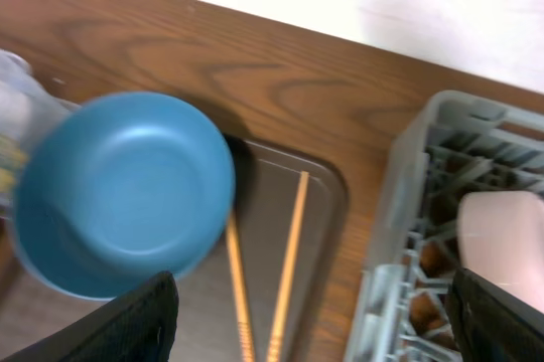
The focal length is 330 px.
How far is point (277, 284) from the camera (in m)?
0.328
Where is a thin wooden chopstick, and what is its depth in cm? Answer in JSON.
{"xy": [302, 189], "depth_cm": 35.9}
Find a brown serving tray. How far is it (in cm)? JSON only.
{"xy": [35, 311], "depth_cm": 31.0}
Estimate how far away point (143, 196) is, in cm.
34.8
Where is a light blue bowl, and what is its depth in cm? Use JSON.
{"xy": [125, 189], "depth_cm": 35.0}
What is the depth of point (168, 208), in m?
0.345
